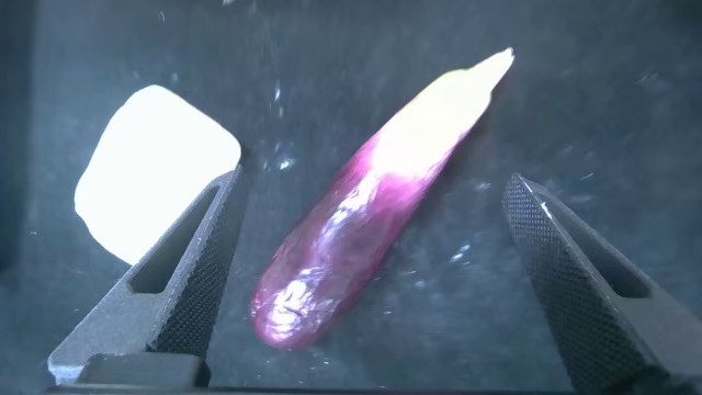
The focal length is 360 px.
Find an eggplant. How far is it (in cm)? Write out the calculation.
Position in the image: (327, 258)
Opposite edges: (264, 341), (474, 66)
Size in the image = √((474 - 264)² + (341 - 66)²) = 346 px
Physical size ≈ 15.8 cm
Depth = focal length · physical size / size in the image = 360 · 15.8 / 346 = 16.4 cm
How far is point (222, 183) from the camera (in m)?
0.111
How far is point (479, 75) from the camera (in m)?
0.157
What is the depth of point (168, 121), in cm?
17.1
